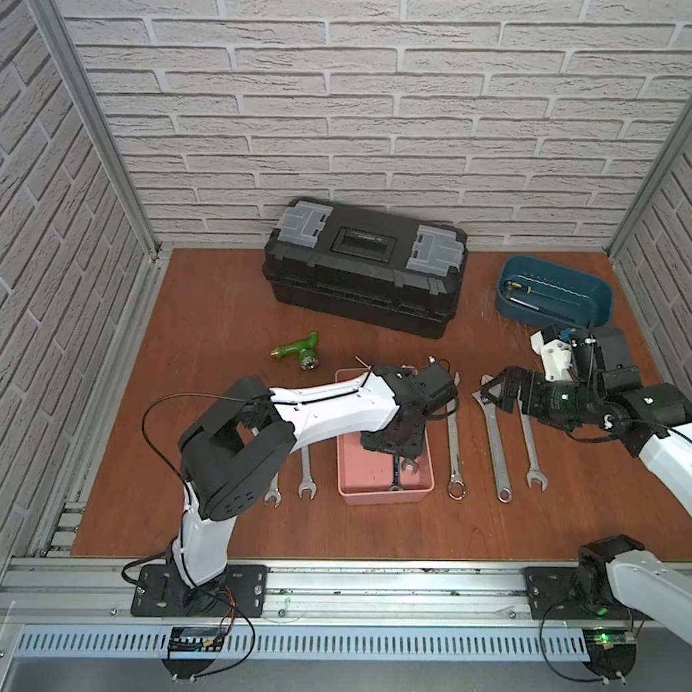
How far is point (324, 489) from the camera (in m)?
0.856
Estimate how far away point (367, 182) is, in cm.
111.8
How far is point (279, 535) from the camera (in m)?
0.811
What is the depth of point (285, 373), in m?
1.012
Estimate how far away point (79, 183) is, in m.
0.951
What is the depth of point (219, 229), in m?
1.230
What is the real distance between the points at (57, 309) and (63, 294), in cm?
3.3
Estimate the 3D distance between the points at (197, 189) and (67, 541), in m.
0.746
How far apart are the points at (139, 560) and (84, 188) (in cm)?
69.3
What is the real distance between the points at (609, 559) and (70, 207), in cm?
106.3
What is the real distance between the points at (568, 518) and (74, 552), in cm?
83.0
